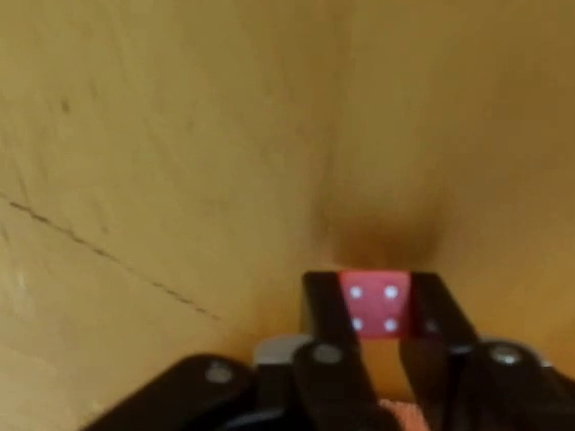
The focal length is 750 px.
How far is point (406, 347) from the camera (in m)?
0.170
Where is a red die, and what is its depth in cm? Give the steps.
Pixel: (374, 307)
Edge pixels: (374, 270), (374, 339)
Apparent size = 339 − 270 = 69 px
Real size ≈ 1.5 cm
Depth = focal length × real size / apparent size = 750 × 1.5 / 69 = 16.3 cm
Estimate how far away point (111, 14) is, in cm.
13.4
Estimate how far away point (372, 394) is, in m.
0.113
